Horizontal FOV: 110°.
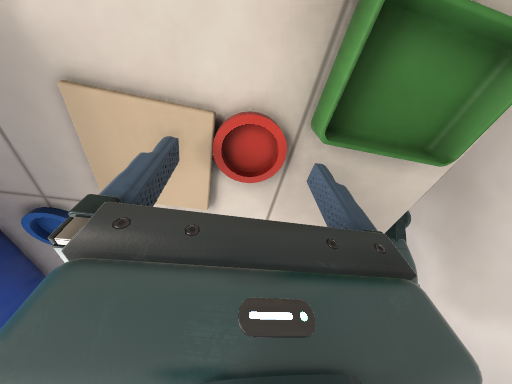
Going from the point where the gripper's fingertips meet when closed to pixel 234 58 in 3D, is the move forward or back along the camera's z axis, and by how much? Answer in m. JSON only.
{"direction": "back", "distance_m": 0.021}

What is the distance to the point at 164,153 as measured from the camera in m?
0.114

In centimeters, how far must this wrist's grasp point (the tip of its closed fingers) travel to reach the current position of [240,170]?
3.8

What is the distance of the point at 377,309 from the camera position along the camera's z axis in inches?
1.99

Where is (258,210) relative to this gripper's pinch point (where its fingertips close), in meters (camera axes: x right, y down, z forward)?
(0.009, 0.048, 0.074)

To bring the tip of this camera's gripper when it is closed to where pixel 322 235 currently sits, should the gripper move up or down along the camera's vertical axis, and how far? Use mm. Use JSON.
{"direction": "down", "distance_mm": 42}

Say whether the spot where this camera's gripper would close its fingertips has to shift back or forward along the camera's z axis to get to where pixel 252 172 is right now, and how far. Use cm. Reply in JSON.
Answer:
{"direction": "forward", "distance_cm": 3.8}

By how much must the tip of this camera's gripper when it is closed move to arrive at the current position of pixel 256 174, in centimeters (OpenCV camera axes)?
(0.6, 0.7, 3.4)

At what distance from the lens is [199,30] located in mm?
119

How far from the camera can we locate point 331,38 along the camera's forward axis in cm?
12.5

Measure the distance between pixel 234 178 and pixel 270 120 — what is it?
6.6cm

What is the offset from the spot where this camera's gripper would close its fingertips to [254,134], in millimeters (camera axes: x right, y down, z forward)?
(4, -27, 14)

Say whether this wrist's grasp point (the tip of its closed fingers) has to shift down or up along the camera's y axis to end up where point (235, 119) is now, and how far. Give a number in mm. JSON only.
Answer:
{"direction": "up", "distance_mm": 34}

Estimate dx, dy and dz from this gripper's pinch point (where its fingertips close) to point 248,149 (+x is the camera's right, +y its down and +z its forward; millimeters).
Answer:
(-1, -16, 23)

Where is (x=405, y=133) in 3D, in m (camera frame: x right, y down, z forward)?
(0.138, -0.054, 0.166)

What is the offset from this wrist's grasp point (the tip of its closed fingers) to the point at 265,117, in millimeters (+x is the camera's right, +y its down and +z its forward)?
(14, -36, -3)

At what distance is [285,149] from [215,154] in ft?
0.211

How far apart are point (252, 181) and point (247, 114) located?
0.066 metres

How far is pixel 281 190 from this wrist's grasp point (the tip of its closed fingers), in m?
0.070

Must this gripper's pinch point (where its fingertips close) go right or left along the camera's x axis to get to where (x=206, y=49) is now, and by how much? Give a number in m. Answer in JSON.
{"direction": "left", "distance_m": 0.029}
